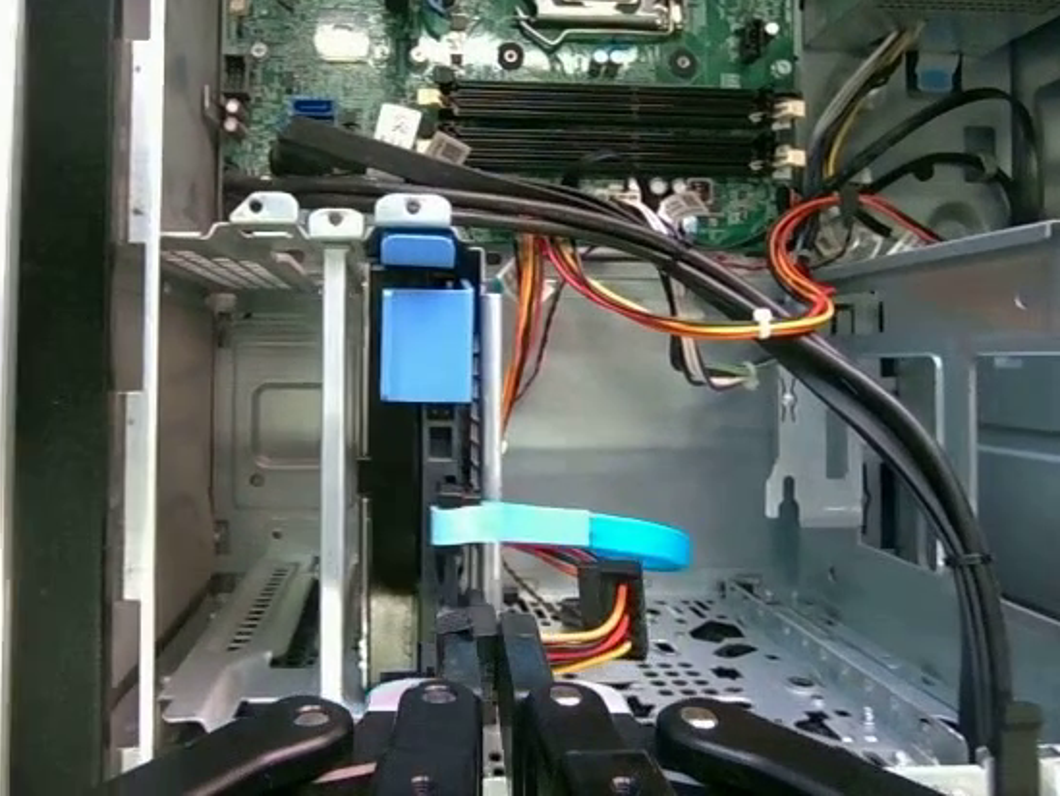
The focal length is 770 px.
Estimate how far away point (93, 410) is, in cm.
15.5
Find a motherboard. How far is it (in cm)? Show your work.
Pixel: (551, 24)
Edges: (223, 57), (794, 57)
Span in pixels = 794 - 223 = 571 px
Physical span ≈ 24.2 cm
Distance from the camera = focal length * physical span / span in pixels = 770 * 24.2 / 571 = 32.6 cm
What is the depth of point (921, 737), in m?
0.197
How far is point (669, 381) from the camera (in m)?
0.338
